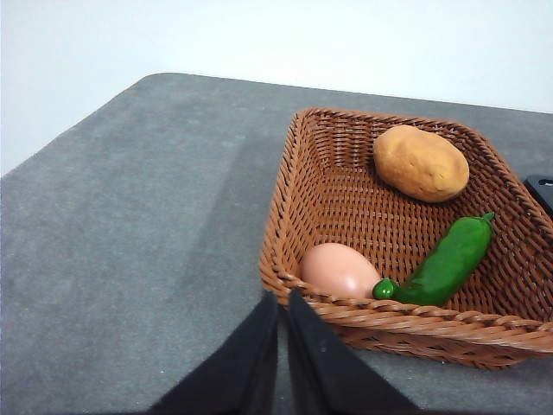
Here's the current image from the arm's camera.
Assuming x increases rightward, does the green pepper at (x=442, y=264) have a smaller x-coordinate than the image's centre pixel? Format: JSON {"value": "no"}
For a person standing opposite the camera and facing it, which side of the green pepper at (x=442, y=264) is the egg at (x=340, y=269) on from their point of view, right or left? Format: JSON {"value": "right"}
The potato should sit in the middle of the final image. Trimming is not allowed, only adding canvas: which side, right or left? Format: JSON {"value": "right"}
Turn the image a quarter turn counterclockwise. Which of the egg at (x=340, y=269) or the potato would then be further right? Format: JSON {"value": "the egg"}
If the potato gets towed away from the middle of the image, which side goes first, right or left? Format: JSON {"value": "right"}
